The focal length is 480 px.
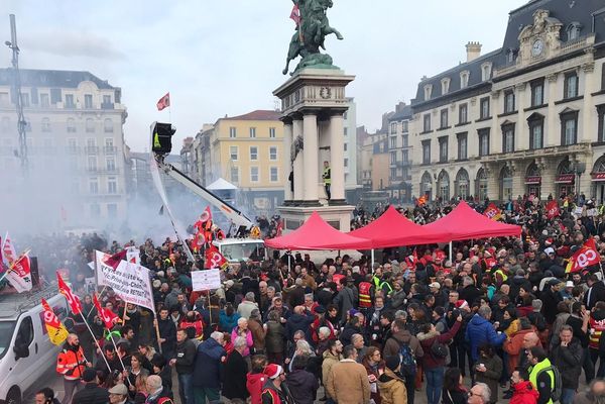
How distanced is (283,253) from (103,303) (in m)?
8.21

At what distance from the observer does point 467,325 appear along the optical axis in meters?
7.80

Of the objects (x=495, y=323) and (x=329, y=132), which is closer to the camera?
(x=495, y=323)

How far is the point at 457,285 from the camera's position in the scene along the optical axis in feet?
34.9

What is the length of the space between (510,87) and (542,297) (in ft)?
137

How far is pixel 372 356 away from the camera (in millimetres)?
6160

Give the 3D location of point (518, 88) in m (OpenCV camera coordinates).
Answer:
(19.99, -10.48, 44.62)

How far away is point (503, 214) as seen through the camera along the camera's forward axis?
24656 mm

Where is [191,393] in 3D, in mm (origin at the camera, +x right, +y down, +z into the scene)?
(-1607, 2756, 6965)

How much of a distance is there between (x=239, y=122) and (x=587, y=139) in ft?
135

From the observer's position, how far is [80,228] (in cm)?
2628

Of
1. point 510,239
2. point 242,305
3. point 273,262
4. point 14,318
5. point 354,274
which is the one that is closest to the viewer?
point 14,318

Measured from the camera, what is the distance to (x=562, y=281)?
9625mm

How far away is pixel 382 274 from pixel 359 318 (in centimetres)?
370

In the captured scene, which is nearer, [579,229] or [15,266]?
[15,266]

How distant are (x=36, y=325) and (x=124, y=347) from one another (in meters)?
2.38

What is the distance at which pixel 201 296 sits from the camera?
34.6 ft

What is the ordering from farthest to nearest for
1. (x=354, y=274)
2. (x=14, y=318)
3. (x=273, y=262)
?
(x=273, y=262)
(x=354, y=274)
(x=14, y=318)

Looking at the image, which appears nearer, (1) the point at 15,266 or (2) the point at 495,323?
(2) the point at 495,323

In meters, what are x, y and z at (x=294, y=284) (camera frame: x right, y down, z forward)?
(-0.17, 1.88, 11.02)

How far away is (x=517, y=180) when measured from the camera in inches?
1795

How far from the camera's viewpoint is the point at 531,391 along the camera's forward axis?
5.01 metres

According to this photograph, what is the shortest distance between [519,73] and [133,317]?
146 feet
